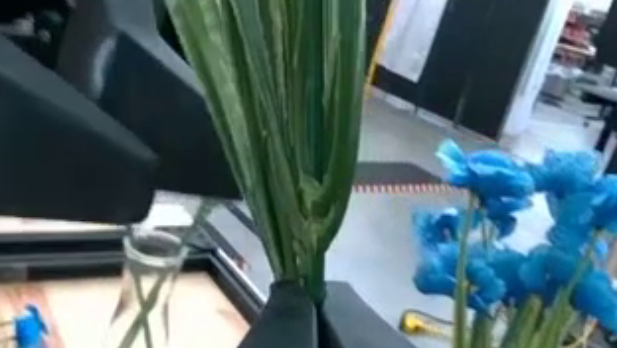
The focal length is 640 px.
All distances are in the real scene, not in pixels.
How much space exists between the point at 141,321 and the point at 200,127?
1.196 feet

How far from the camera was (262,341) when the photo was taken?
0.08 meters

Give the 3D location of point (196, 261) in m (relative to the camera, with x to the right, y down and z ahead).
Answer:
(-0.133, 0.104, 0.744)

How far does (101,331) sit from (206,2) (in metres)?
0.54

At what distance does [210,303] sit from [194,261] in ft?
0.25

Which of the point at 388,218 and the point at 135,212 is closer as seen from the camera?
the point at 135,212

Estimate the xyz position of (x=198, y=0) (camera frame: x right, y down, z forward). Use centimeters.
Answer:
(-1.9, -2.9, 10.8)

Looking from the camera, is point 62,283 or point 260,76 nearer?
point 260,76

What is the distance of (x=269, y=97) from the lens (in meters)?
0.11

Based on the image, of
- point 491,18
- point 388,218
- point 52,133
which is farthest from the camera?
point 491,18

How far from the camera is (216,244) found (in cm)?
77.1

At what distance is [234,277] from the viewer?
714mm

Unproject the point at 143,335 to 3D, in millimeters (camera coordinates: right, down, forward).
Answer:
(-126, 123, 473)

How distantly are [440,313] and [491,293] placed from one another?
2707mm

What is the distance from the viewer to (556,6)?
5912mm

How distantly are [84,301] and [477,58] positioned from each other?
605.8 centimetres

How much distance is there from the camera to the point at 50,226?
2.358ft

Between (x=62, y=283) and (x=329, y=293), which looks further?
(x=62, y=283)

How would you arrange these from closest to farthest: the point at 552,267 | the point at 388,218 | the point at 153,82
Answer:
the point at 153,82
the point at 552,267
the point at 388,218

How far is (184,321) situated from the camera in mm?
635

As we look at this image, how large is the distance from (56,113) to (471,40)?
6485 millimetres

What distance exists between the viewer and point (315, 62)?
10.8 cm

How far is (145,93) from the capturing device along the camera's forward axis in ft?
0.48
